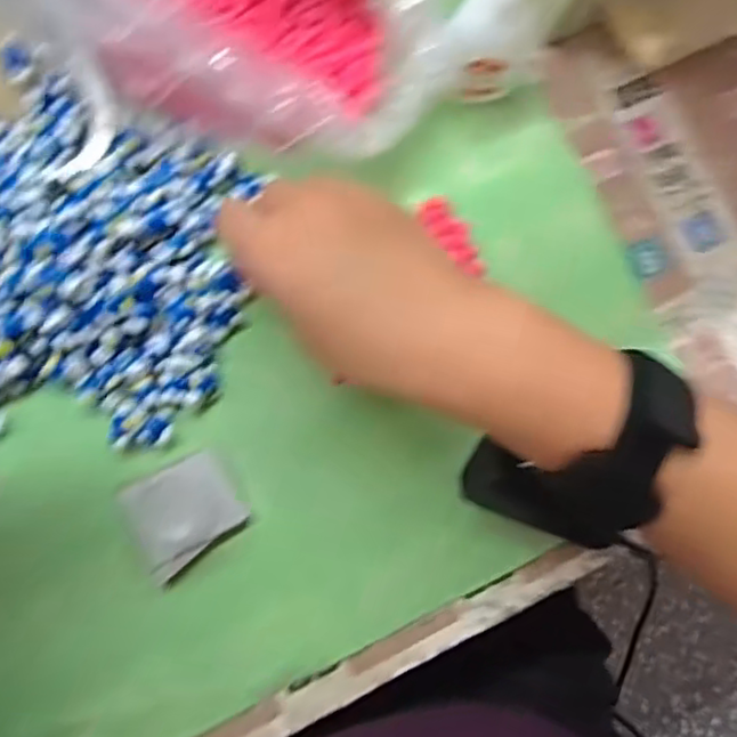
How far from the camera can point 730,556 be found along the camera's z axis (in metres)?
0.271

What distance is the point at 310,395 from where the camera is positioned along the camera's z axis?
365mm

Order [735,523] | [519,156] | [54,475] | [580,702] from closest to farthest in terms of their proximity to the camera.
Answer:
[735,523] < [54,475] < [519,156] < [580,702]

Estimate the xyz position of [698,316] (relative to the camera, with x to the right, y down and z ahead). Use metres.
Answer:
(0.175, -0.028, 0.390)

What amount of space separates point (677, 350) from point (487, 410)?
0.161 metres

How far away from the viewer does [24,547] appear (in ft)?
1.139

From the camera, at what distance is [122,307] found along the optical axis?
0.337m

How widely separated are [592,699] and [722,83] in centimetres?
38.3

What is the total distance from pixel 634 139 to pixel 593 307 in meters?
0.097

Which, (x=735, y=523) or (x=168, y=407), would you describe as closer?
(x=735, y=523)

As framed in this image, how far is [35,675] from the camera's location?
0.340 meters

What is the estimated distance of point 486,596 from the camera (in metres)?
0.363

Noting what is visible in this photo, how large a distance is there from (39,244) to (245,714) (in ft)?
0.775

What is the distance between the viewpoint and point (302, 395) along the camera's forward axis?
0.365 metres

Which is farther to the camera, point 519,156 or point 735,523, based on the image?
point 519,156

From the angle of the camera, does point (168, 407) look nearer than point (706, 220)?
Yes

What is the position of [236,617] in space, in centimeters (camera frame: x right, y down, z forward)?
(-6.3, 12.0, 35.3)

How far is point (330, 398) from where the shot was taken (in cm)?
36.7

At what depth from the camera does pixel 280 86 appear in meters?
0.328

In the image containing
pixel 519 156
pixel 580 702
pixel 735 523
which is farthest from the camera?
pixel 580 702

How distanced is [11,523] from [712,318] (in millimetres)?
368

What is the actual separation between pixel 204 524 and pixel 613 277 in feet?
0.792

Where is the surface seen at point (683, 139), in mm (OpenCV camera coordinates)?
(172, -125, 400)
